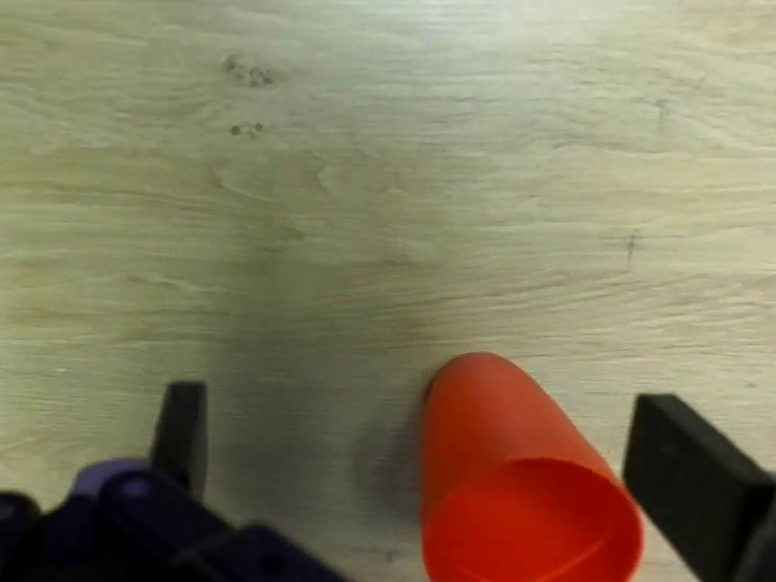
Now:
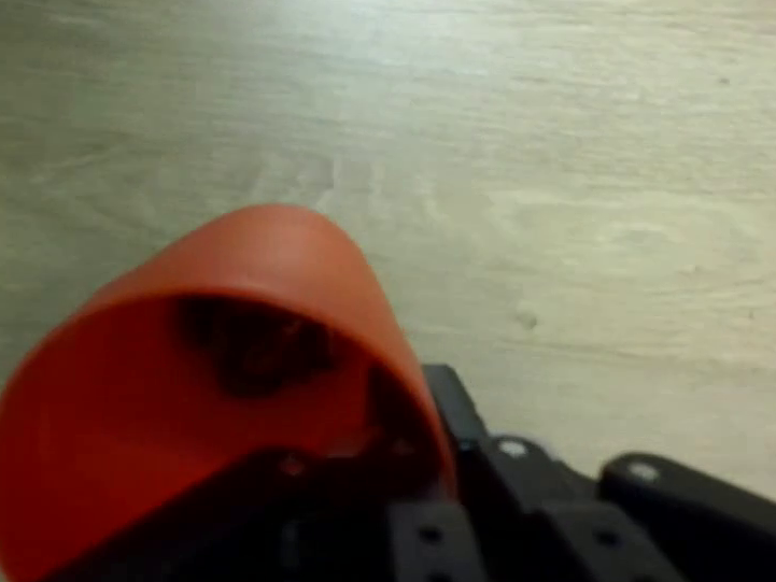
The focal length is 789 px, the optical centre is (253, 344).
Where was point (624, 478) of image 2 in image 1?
on the gripper
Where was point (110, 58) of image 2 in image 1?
[298, 406]
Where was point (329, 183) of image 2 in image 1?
hidden
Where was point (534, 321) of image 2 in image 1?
hidden
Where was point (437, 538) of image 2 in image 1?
on the gripper
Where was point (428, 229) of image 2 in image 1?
hidden
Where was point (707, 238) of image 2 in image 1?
hidden
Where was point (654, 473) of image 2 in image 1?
on the gripper
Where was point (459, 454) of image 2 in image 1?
on the gripper
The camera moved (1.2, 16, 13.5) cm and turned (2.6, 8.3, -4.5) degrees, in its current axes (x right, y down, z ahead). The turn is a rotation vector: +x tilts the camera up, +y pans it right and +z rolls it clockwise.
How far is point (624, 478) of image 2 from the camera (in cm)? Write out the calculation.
In image 1: it moves with the camera, so can't triangulate
Estimated depth ≈ 11.9 cm
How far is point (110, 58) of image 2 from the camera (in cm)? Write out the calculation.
In image 1: (298, 406)
Lens distortion: small
Corrected for the turn = (298, 406) rotated by (-2.6, -8.3, 4.5) degrees = (177, 441)
Shift in y = 441 − 58 = 383 px
Pixels from centre = 441 − 344 = 97 px
Depth = (focal length × move down − pixels from centre × move ahead) ÷ shift = (789 × 16 − 97 × 13.5) ÷ 383 = (12624 − 1309.5) ÷ 383 = 11314.5 ÷ 383 = 29.5 cm
